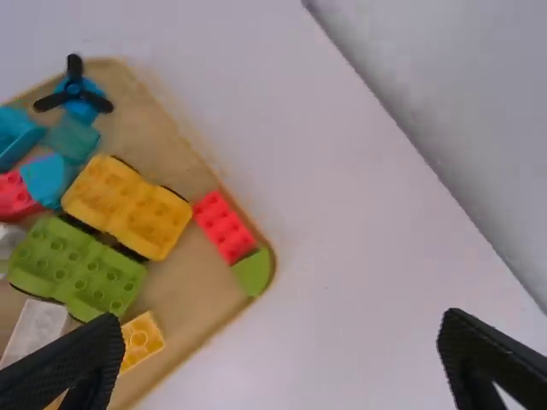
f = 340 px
Is the distance from the camera to the surface at (221,45) greater than the distance to the red brick at (224,227)? Yes
What's the distance from my viewpoint to the small yellow brick at (142,340)? Give it in cm. A rough figure will do. 26 centimeters
What's the distance from my viewpoint to the green curved block at (253,271)? Give it in cm. A rough figure will do. 29 centimeters
